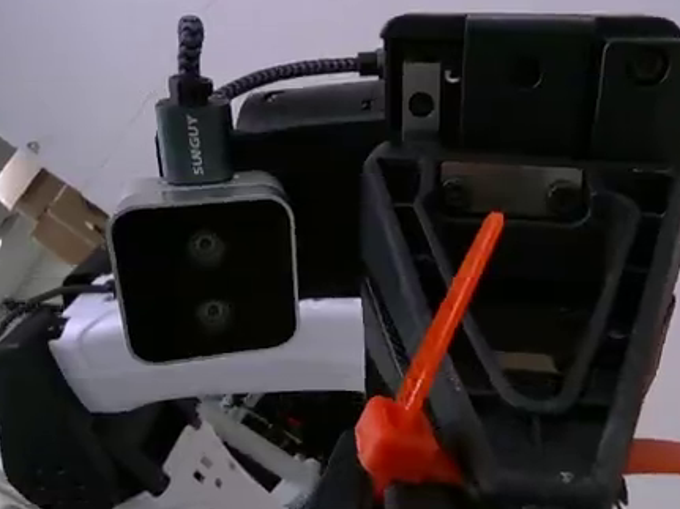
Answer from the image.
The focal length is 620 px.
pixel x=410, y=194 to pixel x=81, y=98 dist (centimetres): 79.3
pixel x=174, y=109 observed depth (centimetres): 14.1
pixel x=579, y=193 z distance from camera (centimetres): 11.8
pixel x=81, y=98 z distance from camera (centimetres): 81.0
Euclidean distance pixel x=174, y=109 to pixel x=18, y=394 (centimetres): 22.3
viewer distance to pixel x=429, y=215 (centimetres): 11.5
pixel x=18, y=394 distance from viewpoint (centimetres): 30.5
